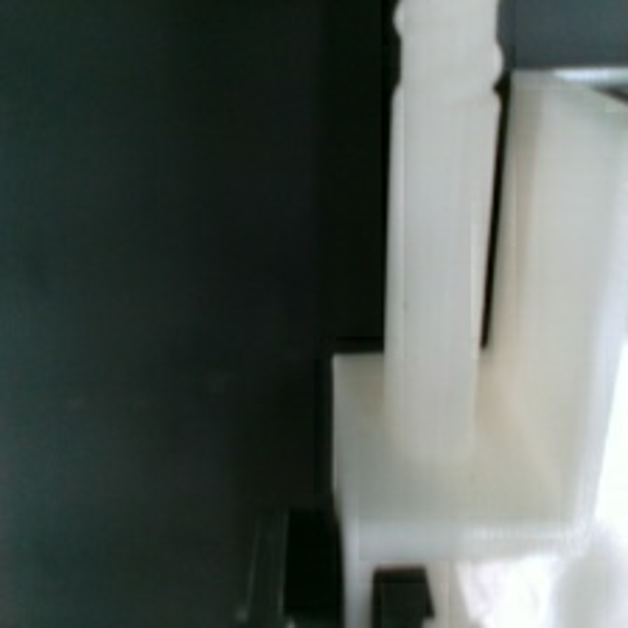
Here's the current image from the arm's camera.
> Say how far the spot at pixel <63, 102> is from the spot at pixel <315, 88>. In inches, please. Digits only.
1.7
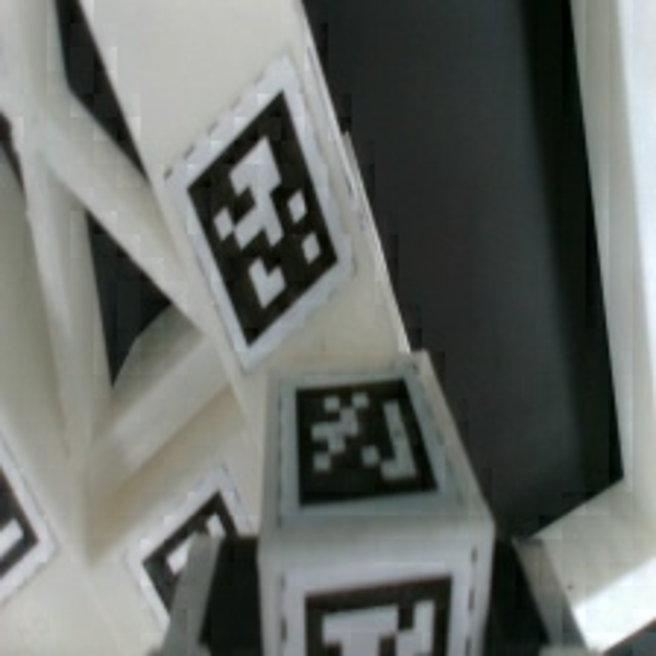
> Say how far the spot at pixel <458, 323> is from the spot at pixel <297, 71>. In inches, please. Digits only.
4.3
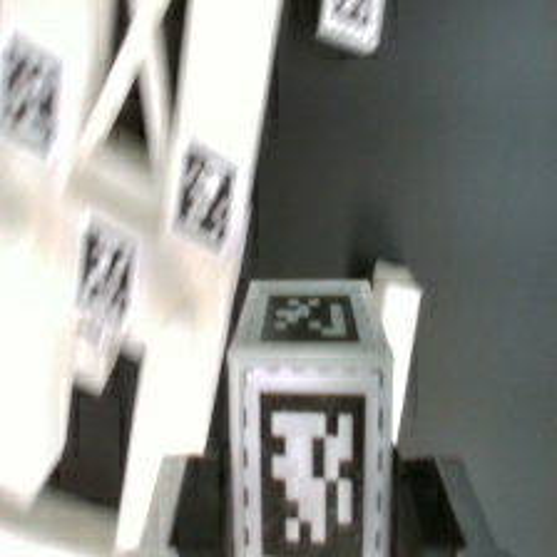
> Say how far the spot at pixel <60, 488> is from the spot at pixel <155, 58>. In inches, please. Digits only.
8.7
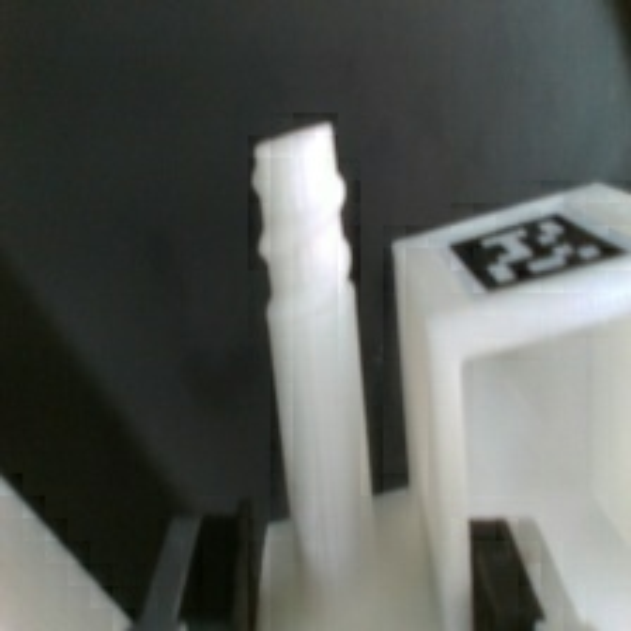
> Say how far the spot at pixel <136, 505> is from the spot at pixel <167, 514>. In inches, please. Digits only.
0.4
